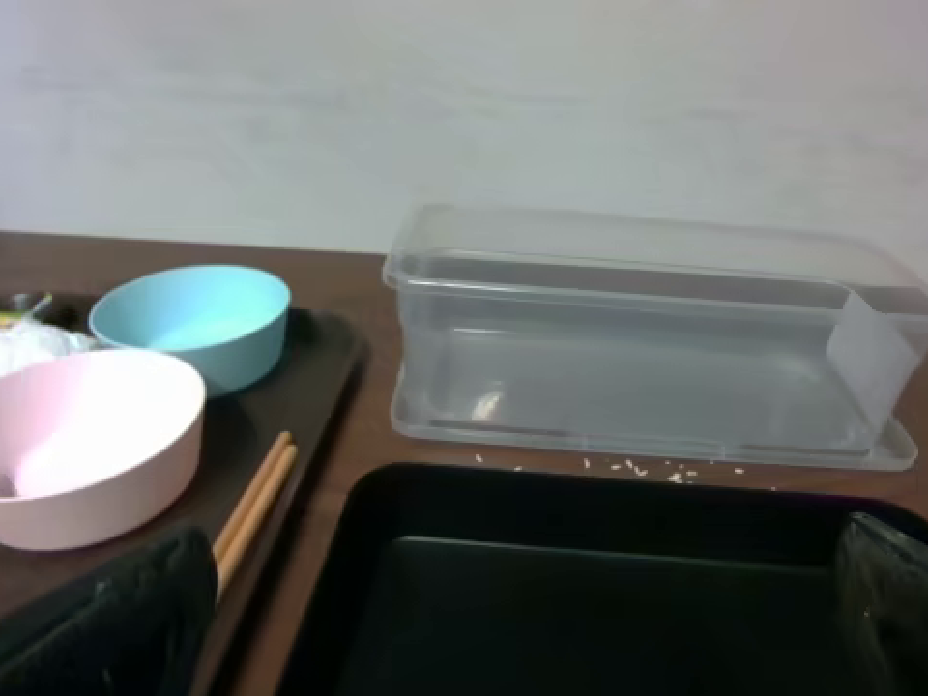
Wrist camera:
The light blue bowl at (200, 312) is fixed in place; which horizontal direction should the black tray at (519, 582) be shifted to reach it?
left

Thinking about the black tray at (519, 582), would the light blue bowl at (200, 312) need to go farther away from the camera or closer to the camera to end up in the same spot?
closer

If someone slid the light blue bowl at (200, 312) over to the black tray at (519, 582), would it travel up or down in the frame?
down

